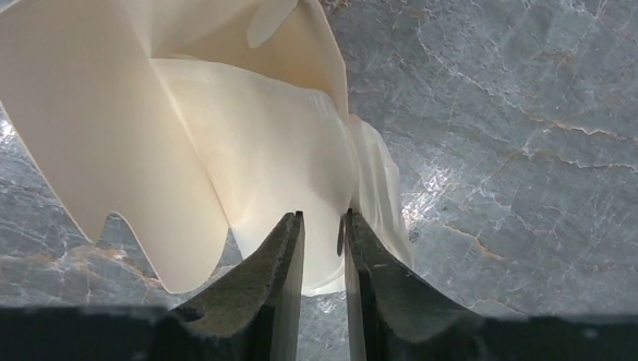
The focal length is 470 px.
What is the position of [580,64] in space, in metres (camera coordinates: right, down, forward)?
(0.147, -0.065, 0.258)

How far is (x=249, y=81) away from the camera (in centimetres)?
19.2

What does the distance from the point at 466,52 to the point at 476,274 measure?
0.489 feet

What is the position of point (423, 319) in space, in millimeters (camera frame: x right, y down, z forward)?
(16, 21, 72)

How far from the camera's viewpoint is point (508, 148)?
0.271 m

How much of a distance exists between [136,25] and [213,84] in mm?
38

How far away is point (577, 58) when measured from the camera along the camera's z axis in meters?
0.255

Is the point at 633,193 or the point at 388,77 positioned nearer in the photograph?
the point at 388,77

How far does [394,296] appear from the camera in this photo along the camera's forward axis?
0.084 metres

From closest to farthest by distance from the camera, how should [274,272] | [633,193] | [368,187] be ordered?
[274,272] → [368,187] → [633,193]

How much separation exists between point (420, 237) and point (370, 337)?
0.702 ft

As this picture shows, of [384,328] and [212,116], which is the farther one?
[212,116]

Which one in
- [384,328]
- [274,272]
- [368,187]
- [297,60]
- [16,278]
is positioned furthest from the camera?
[16,278]

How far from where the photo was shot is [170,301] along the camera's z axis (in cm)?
25.9

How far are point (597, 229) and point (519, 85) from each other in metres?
0.137

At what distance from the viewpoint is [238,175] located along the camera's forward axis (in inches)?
8.20

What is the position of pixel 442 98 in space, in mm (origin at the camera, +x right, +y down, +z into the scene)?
(65, -43, 245)

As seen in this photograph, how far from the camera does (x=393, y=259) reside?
104 mm

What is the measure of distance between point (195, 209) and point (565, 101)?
0.706 feet

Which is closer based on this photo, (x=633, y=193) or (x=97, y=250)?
(x=97, y=250)

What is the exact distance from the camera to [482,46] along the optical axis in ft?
0.779

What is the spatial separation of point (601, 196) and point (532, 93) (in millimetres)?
104

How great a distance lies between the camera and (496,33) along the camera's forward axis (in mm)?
236
